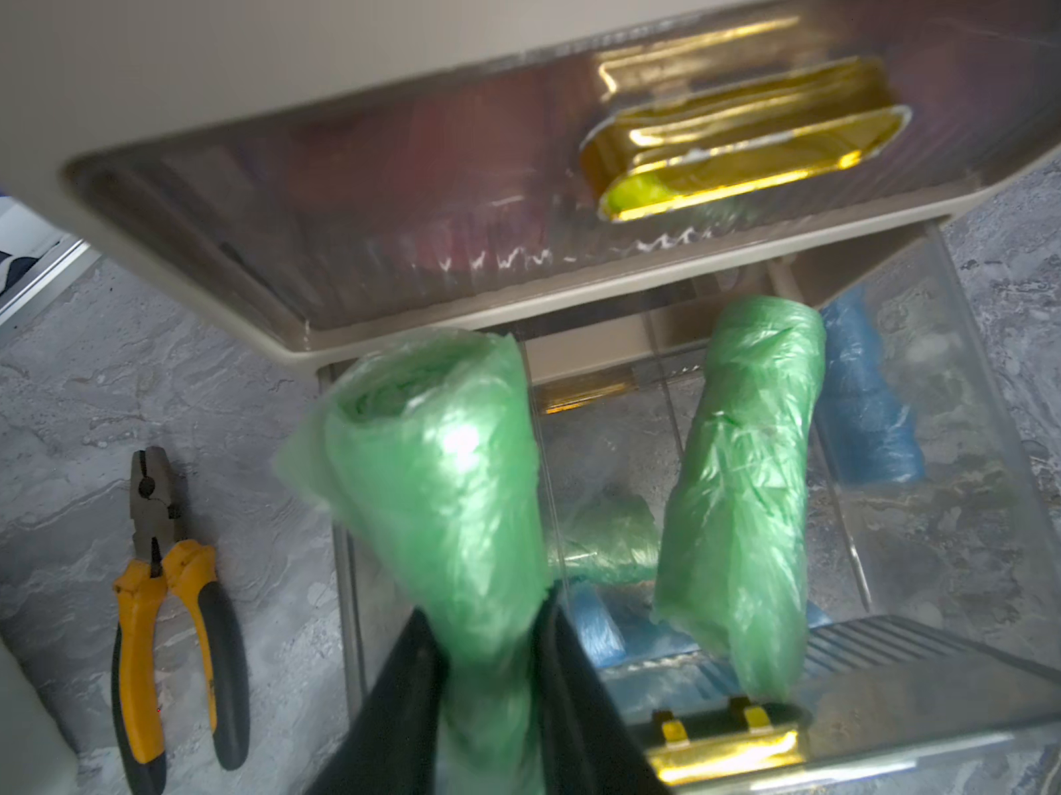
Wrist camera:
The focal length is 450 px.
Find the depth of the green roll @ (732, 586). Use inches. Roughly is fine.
5
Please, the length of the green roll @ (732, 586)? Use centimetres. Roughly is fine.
11
